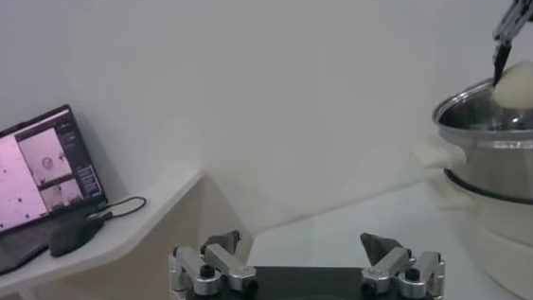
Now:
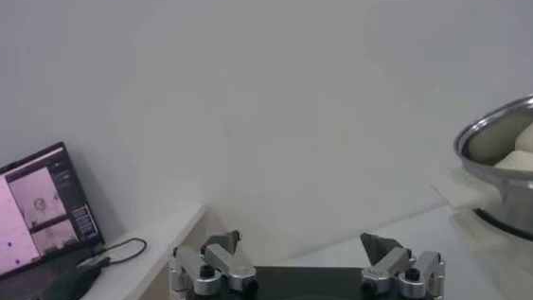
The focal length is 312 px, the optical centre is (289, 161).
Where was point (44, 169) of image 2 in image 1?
[52, 130]
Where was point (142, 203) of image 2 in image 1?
[143, 166]
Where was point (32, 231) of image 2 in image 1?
[41, 188]
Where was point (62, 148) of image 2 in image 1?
[68, 110]
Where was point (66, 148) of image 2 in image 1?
[72, 110]
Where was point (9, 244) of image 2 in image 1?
[19, 200]
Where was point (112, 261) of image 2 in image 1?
[114, 215]
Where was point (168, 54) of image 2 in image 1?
[169, 21]
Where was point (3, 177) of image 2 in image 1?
[12, 136]
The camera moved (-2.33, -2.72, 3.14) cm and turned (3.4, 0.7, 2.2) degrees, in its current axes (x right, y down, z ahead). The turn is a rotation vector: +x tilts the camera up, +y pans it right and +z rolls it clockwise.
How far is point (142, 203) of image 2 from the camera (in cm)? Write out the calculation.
Match in image 1: (143, 166)
Lens distortion: small
Without the rotation = (143, 166) rotated by (-3.4, -0.7, -2.2) degrees = (139, 190)
Disparity in y = 190 − 203 = -13 px
Pixels from centre = 190 − 161 = 29 px
Depth = (focal length × move down − pixels from centre × move ahead) / disparity = (312 × (-2.72) − 29 × 3.14) / (-13) = (-848.64 − 91.06) / (-13) = -939.7 / (-13) = 72.3 cm
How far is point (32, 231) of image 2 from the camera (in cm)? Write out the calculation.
Match in image 1: (41, 188)
Lens distortion: small
Without the rotation = (41, 188) rotated by (-3.4, -0.7, -2.2) degrees = (34, 217)
Disparity in y = 217 − 231 = -14 px
Pixels from centre = 217 − 161 = 56 px
Depth = (focal length × move down − pixels from centre × move ahead) / disparity = (312 × (-2.72) − 56 × 3.14) / (-14) = (-848.64 − 175.84) / (-14) = -1024.48 / (-14) = 73.2 cm
